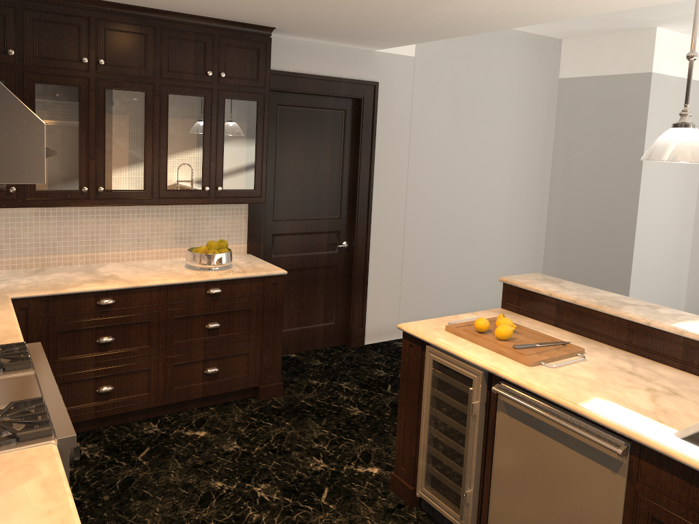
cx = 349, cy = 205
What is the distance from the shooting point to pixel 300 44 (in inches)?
186

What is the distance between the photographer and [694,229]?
629cm

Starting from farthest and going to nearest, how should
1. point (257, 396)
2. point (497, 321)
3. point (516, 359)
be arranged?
1. point (257, 396)
2. point (497, 321)
3. point (516, 359)

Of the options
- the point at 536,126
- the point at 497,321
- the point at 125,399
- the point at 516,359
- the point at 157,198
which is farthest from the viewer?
the point at 536,126

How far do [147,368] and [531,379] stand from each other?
2.41m

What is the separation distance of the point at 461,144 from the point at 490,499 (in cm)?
369

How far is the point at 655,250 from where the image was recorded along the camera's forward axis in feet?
19.6

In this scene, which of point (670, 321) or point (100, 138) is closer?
point (670, 321)

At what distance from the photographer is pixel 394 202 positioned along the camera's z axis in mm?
5426

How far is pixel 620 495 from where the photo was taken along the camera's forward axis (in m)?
2.10

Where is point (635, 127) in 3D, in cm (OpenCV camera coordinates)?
(272, -73, 572)

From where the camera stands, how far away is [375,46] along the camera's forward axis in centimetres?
486

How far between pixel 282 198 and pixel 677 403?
3.28 metres

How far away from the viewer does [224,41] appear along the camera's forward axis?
4082mm

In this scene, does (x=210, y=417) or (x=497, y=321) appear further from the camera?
(x=210, y=417)

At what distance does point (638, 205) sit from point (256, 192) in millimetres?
3672

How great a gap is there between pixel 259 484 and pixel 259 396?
1023 millimetres

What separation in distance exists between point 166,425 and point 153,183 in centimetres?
153

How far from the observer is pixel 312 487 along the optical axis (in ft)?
10.4

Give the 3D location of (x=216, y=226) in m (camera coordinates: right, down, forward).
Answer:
(-1.00, 0.16, 4.52)

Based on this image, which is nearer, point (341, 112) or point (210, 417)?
point (210, 417)

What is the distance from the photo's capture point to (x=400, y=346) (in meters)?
5.42

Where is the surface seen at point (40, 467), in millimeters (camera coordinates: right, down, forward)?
(-839, 714, 1637)
